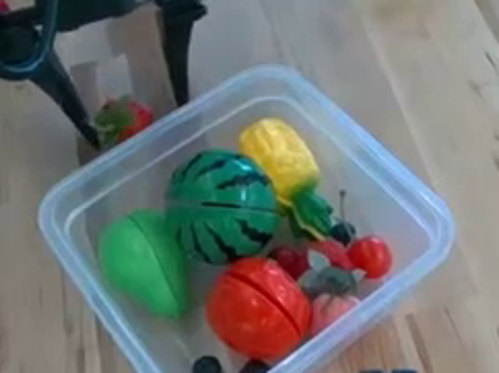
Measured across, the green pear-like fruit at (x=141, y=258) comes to 4 cm.
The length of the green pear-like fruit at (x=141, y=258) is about 6 cm.
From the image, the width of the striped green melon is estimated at 6 cm.
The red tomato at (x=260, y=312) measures 5 cm across.
